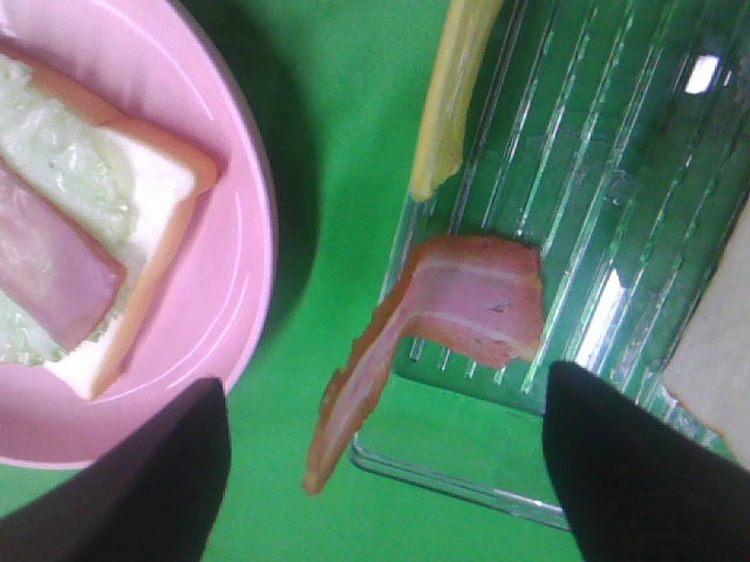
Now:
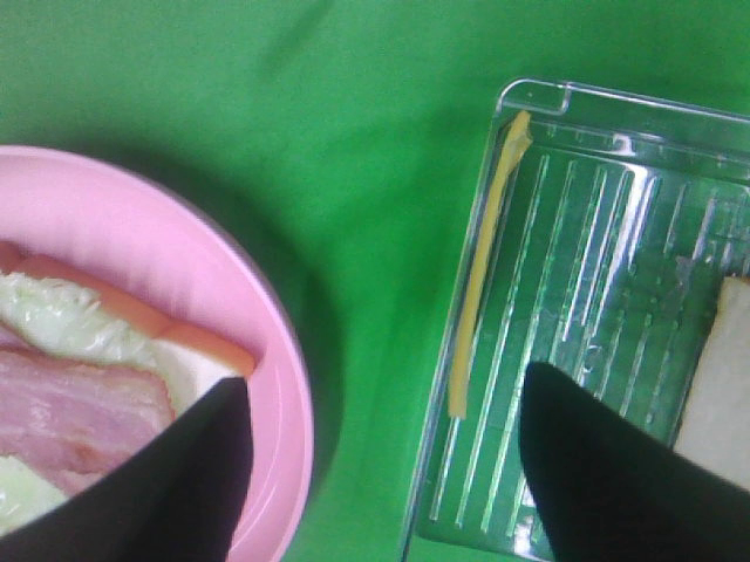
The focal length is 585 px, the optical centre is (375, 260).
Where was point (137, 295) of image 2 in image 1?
[86, 84]
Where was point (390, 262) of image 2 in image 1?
[378, 56]
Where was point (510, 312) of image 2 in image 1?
[520, 124]
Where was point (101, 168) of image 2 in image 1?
out of view
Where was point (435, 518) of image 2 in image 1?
[416, 357]
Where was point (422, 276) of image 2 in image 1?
[416, 76]
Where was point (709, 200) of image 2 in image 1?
out of view
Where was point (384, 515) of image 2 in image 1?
hidden
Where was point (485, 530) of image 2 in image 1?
[470, 376]
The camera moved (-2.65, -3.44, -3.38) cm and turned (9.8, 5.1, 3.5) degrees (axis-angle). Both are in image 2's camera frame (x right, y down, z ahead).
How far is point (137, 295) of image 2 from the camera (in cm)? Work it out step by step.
In image 1: (86, 84)
Lens distortion: small
Without the rotation = (86, 84) rotated by (-9.8, -5.1, -3.5) degrees = (22, 202)
Parallax in x = 22 - 137 = -115 px
Pixels from centre = 22 - 375 = -353 px
Depth = (focal length * move right - pixels from centre * move ahead) / parallax = (585 * (-2.65) - (-353) * (-3.38)) / (-115) = (-1550.25 - 1193.14) / (-115) = -2743.39 / (-115) = 23.9 cm
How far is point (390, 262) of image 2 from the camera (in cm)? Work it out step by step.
In image 1: (378, 56)
Lens distortion: small
Without the rotation = (378, 56) rotated by (-9.8, -5.1, -3.5) degrees = (318, 164)
Parallax in y = 164 - 262 = -98 px
Pixels from centre = 164 - 260 = -96 px
Depth = (focal length * move down - pixels from centre * move ahead) / parallax = (585 * (-3.44) - (-96) * (-3.38)) / (-98) = (-2012.4 - 324.48) / (-98) = -2336.88 / (-98) = 23.8 cm
